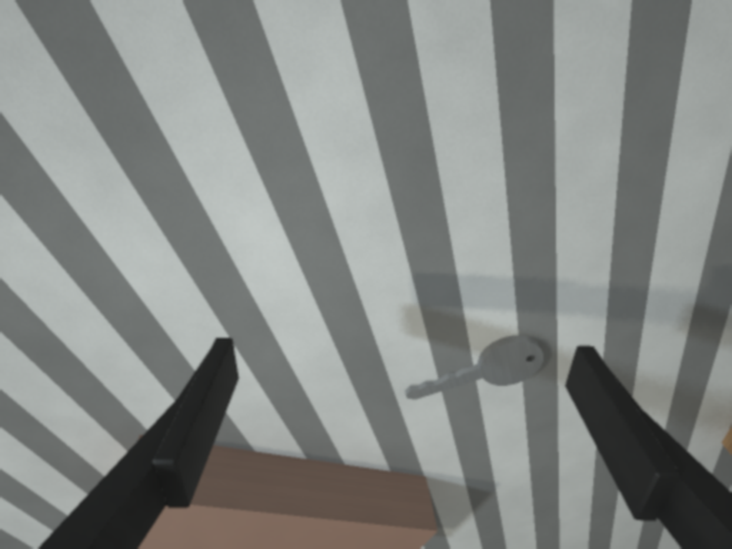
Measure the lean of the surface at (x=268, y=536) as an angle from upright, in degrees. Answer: 90
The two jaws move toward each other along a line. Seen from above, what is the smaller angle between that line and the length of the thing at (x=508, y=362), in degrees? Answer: 12
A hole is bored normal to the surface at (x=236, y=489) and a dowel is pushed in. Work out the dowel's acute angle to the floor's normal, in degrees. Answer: 90
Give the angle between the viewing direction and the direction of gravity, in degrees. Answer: 36
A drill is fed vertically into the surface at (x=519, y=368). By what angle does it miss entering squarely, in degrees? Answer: 1
